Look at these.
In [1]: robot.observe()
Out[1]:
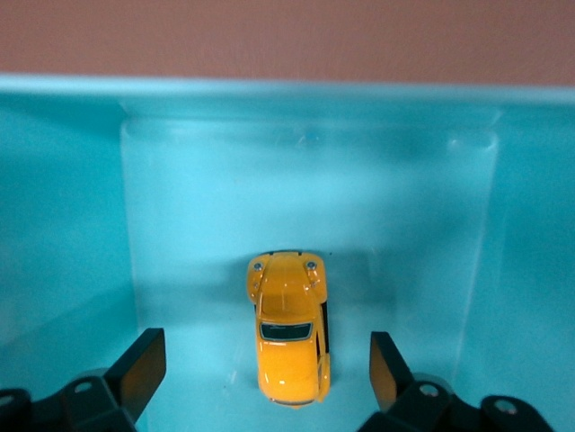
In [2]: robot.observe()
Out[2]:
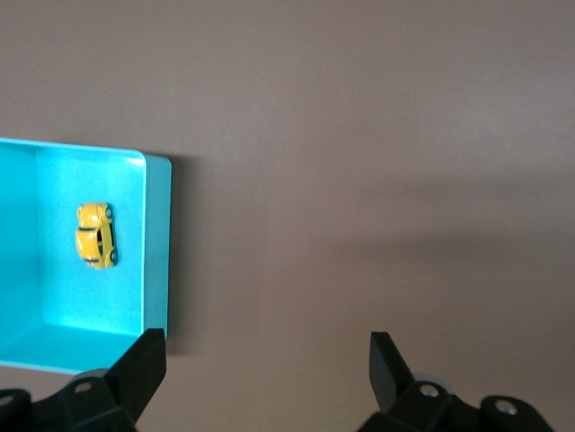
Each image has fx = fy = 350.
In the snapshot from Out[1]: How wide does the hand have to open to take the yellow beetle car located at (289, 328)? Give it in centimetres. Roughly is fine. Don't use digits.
Four centimetres.

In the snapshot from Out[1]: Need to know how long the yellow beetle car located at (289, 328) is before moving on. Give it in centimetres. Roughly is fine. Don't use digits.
Nine centimetres.

